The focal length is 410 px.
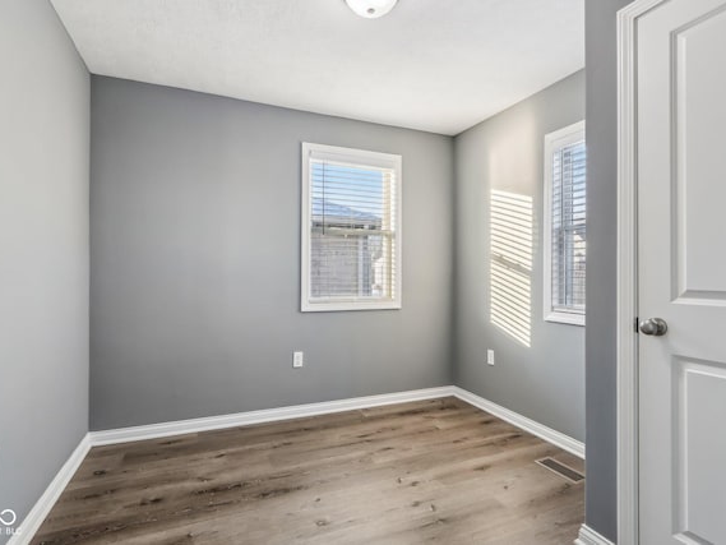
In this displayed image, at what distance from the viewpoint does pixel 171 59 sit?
2606 millimetres

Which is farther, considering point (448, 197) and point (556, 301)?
point (448, 197)

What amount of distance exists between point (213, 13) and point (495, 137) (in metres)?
2.28

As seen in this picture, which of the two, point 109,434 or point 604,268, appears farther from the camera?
point 109,434

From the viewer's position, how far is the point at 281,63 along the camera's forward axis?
2.63 m

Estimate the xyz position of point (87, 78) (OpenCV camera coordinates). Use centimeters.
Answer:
(-182, -128, 273)

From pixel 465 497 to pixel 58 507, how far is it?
6.73ft

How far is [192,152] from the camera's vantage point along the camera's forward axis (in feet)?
9.99

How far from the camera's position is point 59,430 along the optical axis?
88.2 inches

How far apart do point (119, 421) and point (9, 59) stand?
7.36ft

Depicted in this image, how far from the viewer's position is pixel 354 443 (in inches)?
111

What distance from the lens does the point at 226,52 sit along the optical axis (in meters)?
2.52

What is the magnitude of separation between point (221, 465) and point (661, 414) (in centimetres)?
231

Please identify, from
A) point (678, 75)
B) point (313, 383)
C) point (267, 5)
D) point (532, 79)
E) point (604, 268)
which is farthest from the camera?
point (313, 383)

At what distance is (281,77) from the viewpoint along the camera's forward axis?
9.24 ft

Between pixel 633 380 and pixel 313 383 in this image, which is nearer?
pixel 633 380

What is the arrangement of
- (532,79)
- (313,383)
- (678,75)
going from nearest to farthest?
(678,75) < (532,79) < (313,383)

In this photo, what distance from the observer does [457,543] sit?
5.81ft

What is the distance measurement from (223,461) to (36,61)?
2.34 meters

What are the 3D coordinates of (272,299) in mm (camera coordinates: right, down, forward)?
(-719, 214, 3268)

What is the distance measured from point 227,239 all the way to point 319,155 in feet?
3.37

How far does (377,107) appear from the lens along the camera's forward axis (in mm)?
3311

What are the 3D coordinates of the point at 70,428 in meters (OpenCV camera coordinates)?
(-1.71, 0.91, 2.43)
